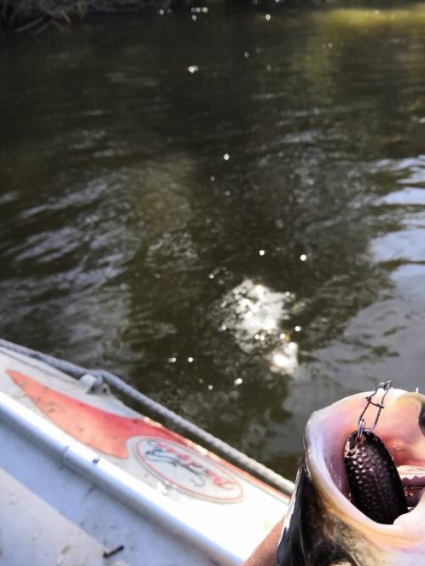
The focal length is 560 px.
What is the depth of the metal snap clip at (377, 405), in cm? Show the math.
Edge pixels: (383, 382), (360, 439)
Actual size ≈ 2.6 cm
Size in the image = sqrt((383 - 360)^2 + (439 - 382)^2) = 61 px
Distance = focal length * actual size / size in the image = 560 * 2.6 / 61 = 23.9 cm
